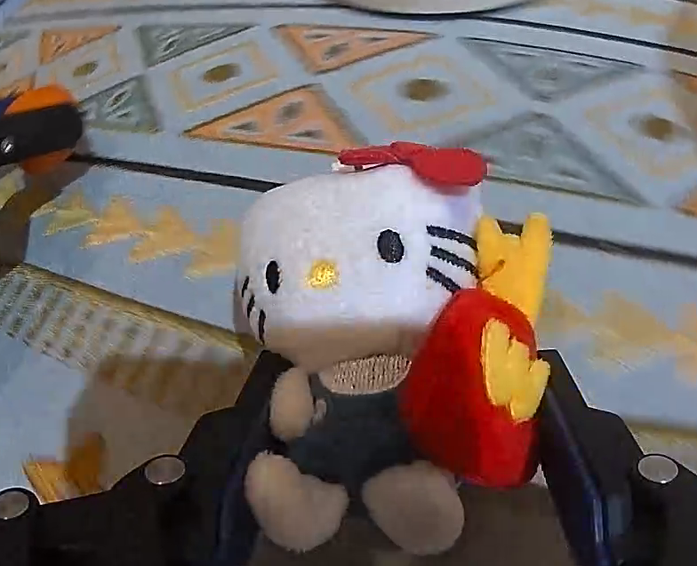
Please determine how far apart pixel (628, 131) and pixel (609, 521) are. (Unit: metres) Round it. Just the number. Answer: 0.17
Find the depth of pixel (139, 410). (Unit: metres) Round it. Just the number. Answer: 0.16
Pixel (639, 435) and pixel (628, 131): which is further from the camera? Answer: pixel (628, 131)
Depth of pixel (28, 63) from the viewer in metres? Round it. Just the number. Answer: 0.30
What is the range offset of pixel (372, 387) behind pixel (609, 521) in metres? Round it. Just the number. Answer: 0.03
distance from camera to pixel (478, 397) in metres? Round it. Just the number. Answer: 0.09
